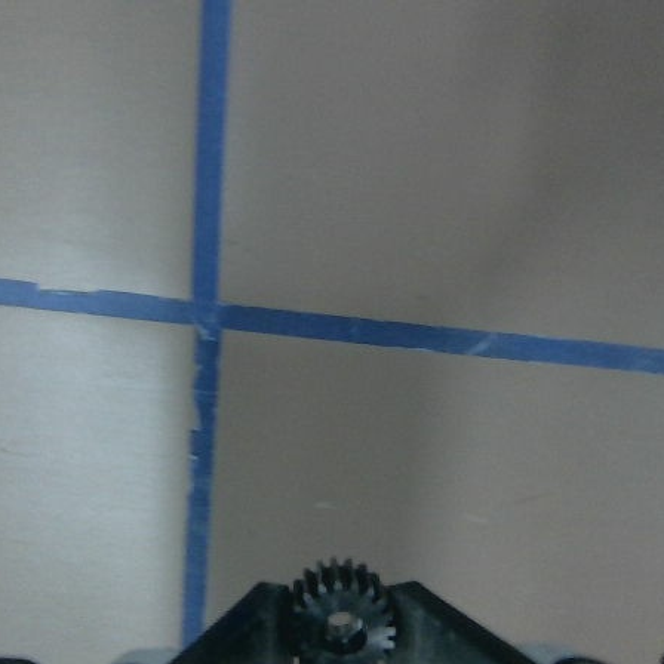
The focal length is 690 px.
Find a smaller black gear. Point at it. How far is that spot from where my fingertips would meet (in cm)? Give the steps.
Where the fingertips would meet: pixel (334, 604), depth ~ 16.0 cm
Smaller black gear: pixel (344, 630), depth ~ 13.4 cm
Forward = object depth - fingertip depth = 13.4 - 16.0 = -2.6 cm
Right of the fingertips ~ 0.0 cm
Down from the fingertips ~ -0.4 cm
Distance = sqrt(forward**2 + right**2 + down**2) = sqrt((-2.6)**2 + 0.0**2 + (-0.4)**2) = 2.6 cm
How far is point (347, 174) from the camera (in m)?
0.252
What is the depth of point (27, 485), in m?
0.302
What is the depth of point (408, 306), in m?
0.266
